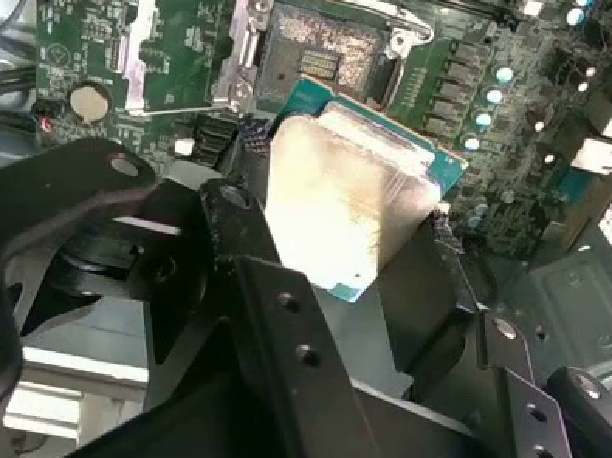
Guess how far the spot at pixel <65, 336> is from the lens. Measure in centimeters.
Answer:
about 24.0 centimeters
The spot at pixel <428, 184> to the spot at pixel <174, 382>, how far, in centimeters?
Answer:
about 7.6 centimeters
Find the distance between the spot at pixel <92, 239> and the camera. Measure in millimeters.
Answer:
about 100 millimeters
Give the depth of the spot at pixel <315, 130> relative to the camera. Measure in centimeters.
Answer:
about 13.6 centimeters
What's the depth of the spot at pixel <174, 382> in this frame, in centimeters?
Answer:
about 9.8 centimeters
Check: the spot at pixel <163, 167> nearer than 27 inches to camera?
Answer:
yes
